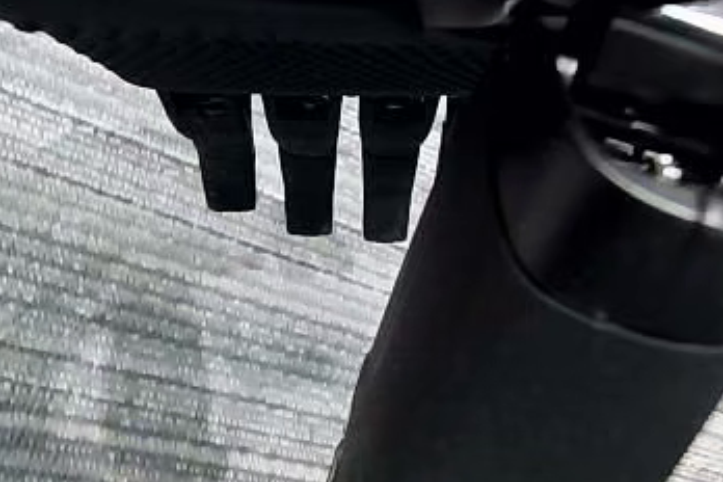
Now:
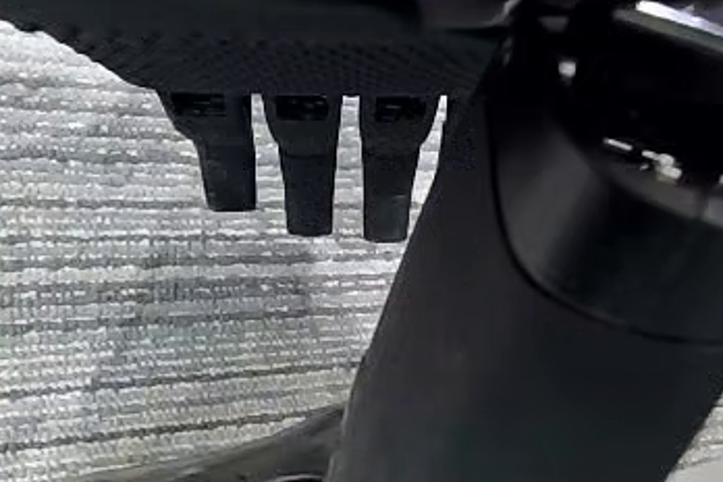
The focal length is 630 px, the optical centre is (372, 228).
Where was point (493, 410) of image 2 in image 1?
on the gripper
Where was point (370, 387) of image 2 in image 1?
on the gripper
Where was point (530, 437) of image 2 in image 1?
on the gripper
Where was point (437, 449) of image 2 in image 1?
on the gripper
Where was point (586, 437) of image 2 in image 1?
on the gripper
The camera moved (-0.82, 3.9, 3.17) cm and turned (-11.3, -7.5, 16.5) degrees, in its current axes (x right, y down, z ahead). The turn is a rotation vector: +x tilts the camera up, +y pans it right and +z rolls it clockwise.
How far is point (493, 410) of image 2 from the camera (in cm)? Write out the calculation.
Same point in image 1: it moves with the camera, so can't triangulate
Depth ≈ 6.3 cm
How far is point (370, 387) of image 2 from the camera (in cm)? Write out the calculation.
Same point in image 1: it moves with the camera, so can't triangulate
Depth ≈ 8.0 cm
